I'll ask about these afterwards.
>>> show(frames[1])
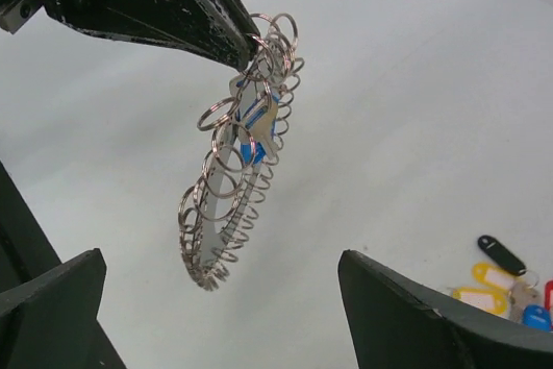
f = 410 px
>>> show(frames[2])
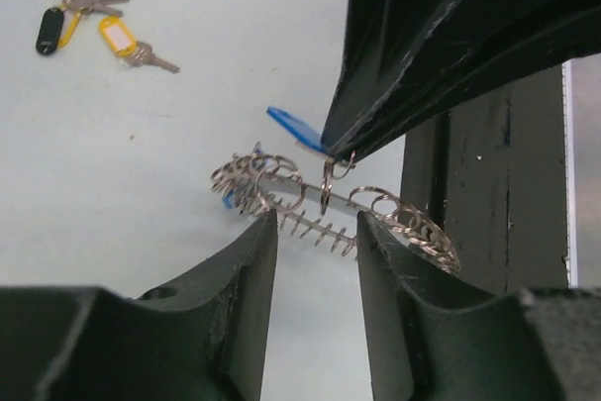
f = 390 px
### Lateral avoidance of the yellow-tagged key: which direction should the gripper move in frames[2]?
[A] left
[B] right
[B]

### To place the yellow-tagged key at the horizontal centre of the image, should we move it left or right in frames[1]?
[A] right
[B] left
[B]

